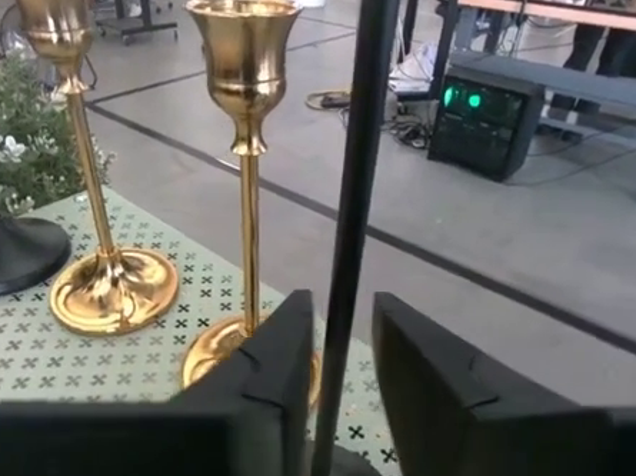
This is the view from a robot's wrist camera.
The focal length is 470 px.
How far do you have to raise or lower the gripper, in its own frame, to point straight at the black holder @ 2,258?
4.6 centimetres down
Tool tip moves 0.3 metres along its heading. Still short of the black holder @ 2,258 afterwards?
No
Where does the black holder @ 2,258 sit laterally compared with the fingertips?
17.4 centimetres left
